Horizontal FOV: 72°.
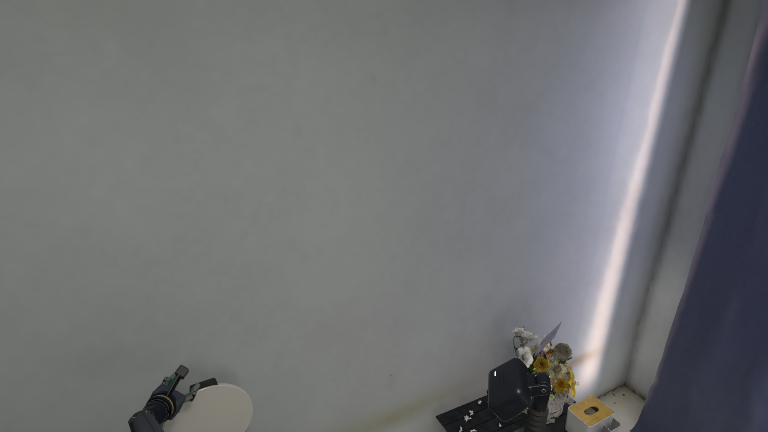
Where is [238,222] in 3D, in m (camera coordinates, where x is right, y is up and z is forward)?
(-0.388, -0.017, 1.423)

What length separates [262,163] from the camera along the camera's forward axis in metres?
1.394

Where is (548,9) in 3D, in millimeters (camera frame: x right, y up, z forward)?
(517, 649, 1678)

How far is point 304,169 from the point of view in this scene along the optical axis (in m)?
1.462

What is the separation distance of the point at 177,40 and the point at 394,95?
23.31 inches

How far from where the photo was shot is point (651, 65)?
6.670 feet

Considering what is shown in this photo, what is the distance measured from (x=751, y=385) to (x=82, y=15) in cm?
262.7

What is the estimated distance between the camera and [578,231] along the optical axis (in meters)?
2.203

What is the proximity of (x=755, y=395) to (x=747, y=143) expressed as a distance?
3.379 ft

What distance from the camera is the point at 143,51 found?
1.158m

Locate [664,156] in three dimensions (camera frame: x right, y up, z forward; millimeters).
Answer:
(1214, 257, 2309)

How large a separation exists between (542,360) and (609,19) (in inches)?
49.58

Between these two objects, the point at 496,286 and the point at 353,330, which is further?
the point at 496,286

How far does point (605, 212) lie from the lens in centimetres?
224.7

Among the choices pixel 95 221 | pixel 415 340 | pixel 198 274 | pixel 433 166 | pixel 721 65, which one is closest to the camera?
pixel 95 221

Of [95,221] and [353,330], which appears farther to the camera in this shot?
[353,330]

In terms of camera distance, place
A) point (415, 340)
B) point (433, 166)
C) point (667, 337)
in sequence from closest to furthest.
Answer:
point (433, 166), point (415, 340), point (667, 337)

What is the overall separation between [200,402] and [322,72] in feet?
3.143

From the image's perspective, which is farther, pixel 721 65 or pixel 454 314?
pixel 721 65

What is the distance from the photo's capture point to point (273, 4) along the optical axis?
1256 mm

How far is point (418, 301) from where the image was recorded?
1.884m

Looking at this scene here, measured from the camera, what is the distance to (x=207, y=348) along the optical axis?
4.998 feet

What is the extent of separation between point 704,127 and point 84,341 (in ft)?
7.956
